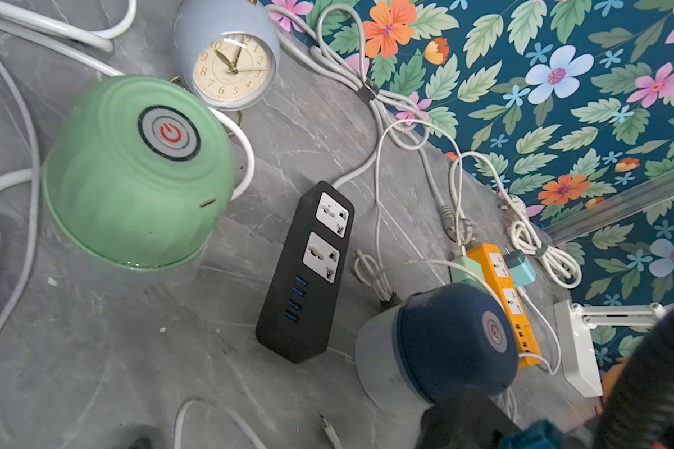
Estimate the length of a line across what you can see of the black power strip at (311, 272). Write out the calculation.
Real size ≈ 15.6 cm
Opposite edges: (284, 357), (338, 193)
Size in pixels = √((338 − 284)² + (357 − 193)²) = 173 px
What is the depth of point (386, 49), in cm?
54.1
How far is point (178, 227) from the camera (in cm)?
17.6
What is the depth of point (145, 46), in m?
0.34
